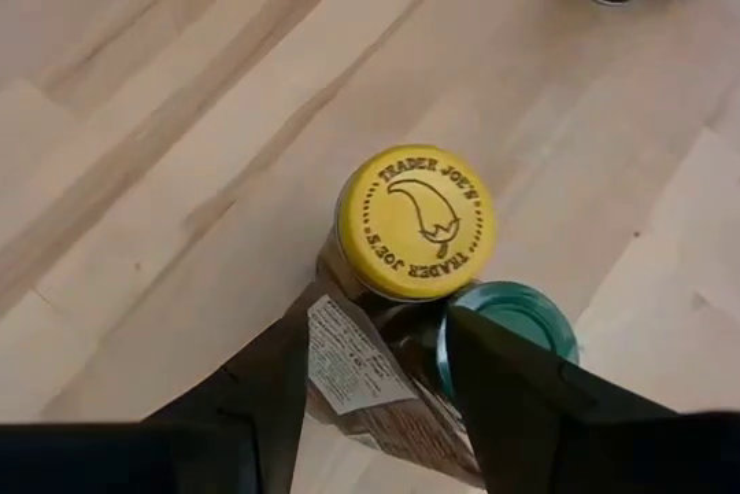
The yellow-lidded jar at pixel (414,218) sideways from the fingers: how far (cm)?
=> right by 1.6 centimeters
